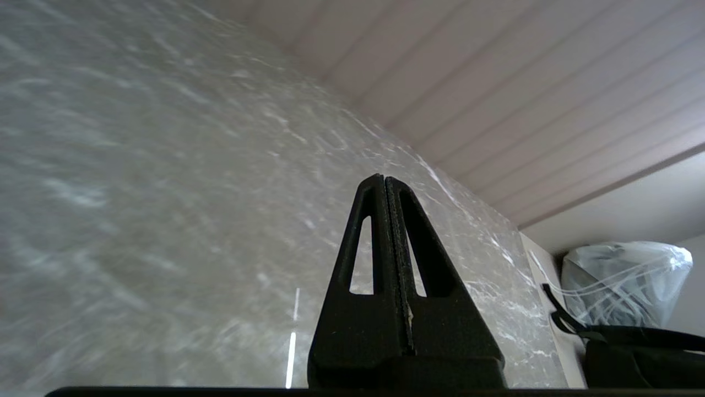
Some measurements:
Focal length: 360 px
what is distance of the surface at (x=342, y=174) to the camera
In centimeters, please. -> Around 53.8 cm.
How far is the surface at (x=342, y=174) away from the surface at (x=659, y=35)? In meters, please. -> Around 0.544 m.
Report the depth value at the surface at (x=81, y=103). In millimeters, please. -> Around 314 mm.
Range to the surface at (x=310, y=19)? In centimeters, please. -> Around 53.3 cm.
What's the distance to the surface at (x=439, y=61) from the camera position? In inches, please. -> Around 23.3 in.
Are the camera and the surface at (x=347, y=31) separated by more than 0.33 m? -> Yes.
